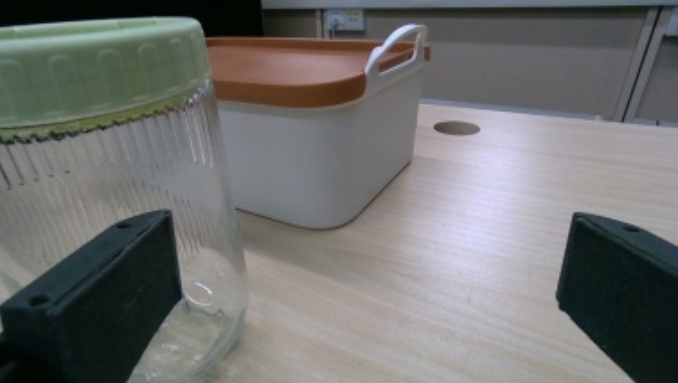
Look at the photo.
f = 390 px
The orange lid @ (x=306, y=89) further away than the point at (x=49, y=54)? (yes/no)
Yes.

